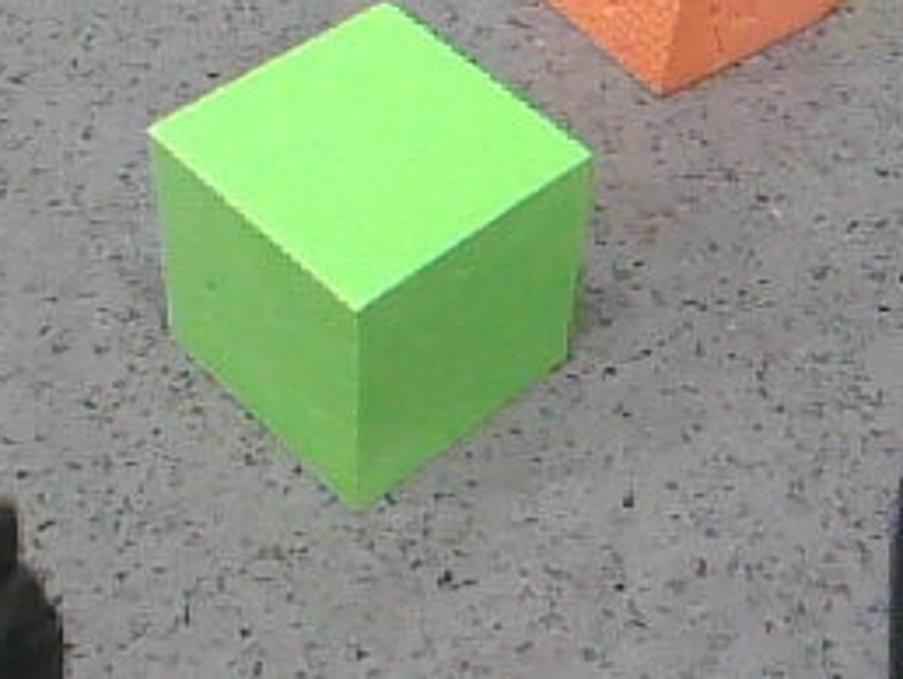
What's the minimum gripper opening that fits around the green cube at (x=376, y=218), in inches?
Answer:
About 3.4 inches, judging by the image.
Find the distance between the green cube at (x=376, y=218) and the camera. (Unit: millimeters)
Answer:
Depth: 308 millimeters.
